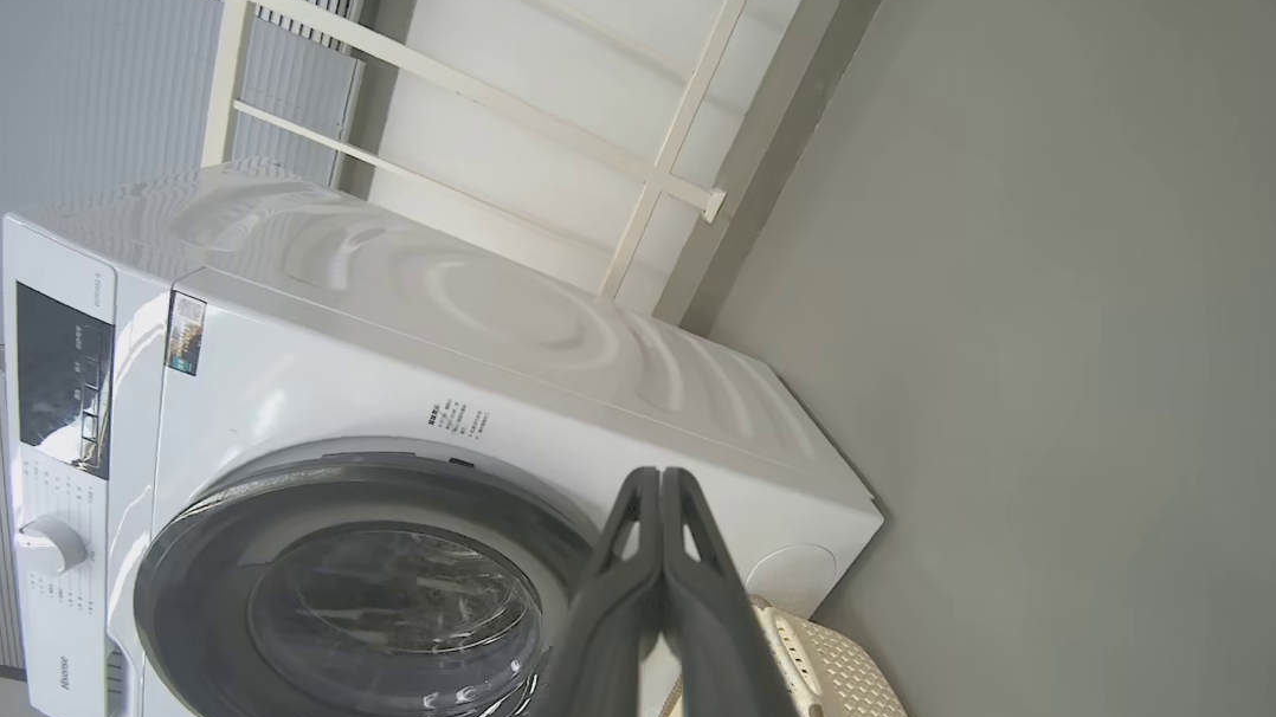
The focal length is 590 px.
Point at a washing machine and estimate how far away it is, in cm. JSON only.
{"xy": [336, 415], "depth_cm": 45.4}
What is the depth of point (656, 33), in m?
1.07
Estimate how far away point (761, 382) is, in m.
0.76
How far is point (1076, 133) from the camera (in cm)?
53.1
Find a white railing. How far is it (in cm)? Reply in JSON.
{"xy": [388, 49], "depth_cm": 94.6}
